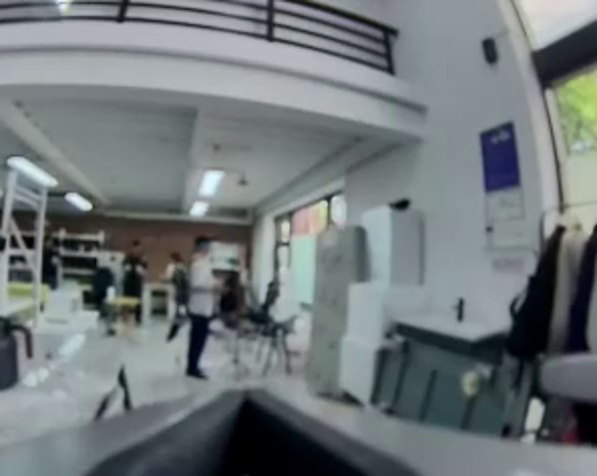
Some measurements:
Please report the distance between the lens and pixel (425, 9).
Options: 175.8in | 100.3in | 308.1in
100.3in
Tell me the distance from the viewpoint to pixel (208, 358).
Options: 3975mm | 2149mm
3975mm
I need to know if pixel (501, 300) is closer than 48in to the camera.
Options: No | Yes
No
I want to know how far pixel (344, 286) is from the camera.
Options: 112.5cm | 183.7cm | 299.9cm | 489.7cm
299.9cm
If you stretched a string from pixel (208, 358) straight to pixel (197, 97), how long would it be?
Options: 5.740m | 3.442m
3.442m
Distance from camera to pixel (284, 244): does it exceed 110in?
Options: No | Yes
Yes
